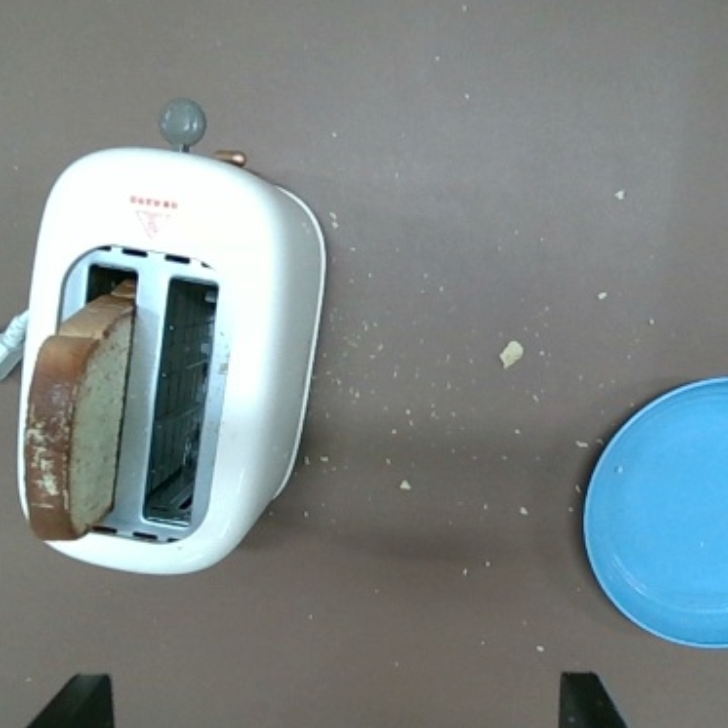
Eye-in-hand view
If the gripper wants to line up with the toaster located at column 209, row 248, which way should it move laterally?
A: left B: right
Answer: A
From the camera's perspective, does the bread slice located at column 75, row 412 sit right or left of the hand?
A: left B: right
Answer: A
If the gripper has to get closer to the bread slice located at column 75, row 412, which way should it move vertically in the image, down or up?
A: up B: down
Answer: A
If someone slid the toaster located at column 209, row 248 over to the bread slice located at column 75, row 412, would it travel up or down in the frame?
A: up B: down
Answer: B
